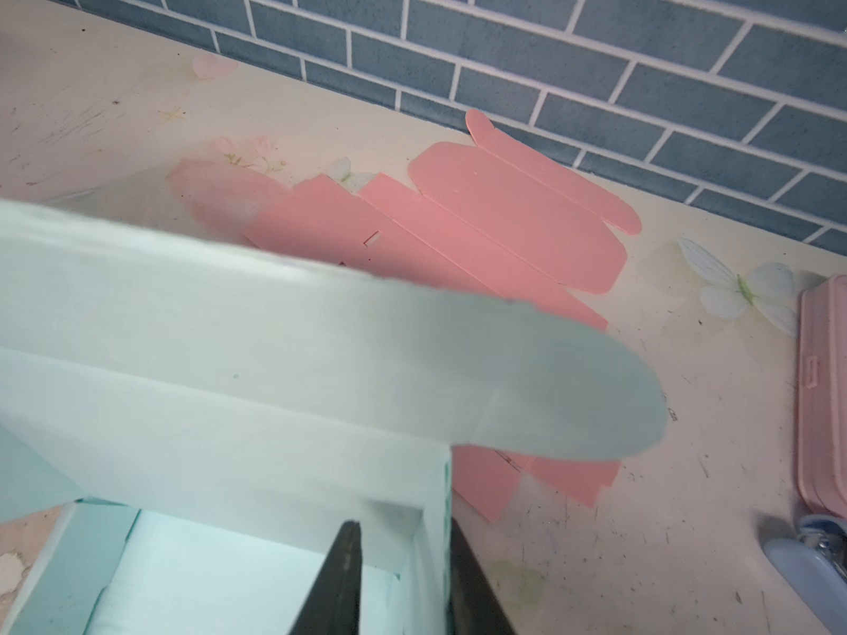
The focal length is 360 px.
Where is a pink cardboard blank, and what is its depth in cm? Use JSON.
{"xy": [492, 139], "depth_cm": 38.8}
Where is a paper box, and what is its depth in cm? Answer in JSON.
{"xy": [249, 393], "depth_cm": 7.5}
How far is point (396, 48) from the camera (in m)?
0.384
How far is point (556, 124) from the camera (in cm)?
38.4
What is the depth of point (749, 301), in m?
0.315
